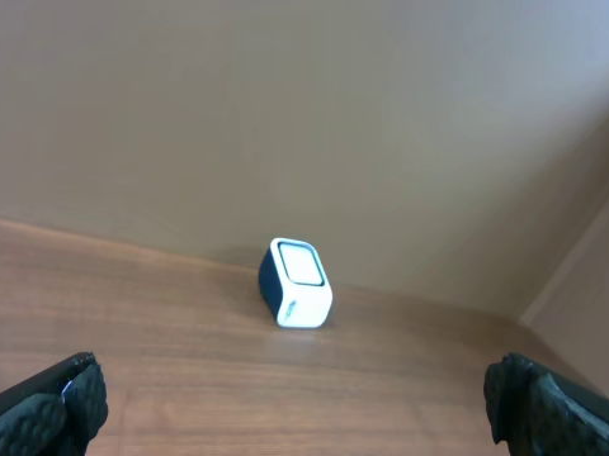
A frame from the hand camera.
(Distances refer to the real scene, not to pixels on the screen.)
### Compute the norm of the vector from point x=217, y=53 to point x=434, y=265. Round it. Reply in plain English.
roughly 23 inches

### Compute the norm of the vector from point x=447, y=226 to point x=369, y=113. Round it. Reply in plain English.
roughly 12 inches

### Compute the norm of the vector from point x=124, y=362 to point x=331, y=129. Round it. Reply in plain English.
roughly 17 inches

